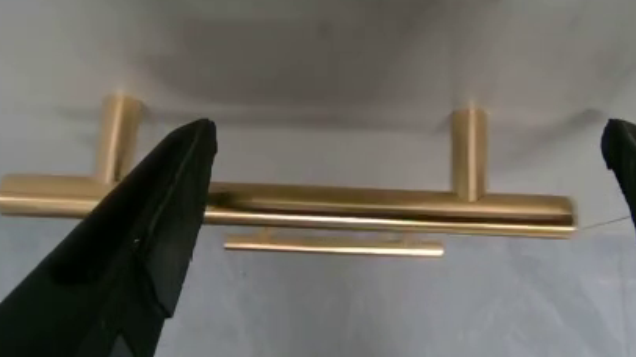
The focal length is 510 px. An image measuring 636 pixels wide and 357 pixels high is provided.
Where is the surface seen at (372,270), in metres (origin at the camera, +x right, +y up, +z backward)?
(0.059, -0.097, -0.551)

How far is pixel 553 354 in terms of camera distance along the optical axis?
53.1 cm

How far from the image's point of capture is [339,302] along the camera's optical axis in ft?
1.822

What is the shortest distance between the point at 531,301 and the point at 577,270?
0.196ft

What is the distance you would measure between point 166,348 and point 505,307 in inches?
14.03

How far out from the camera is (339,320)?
55.5 centimetres

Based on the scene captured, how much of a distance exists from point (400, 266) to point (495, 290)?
0.105 meters

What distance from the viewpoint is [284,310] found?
56.1cm

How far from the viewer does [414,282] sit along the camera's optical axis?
0.547m

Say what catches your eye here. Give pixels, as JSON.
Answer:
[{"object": "slim brass drawer handle", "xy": [284, 199]}]

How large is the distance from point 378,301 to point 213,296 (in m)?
0.174

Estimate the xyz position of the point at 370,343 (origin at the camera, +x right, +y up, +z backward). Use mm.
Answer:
(57, -174, -551)

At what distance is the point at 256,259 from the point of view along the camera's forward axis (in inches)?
22.30

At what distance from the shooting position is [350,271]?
554 mm

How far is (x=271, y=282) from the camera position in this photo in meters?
0.562
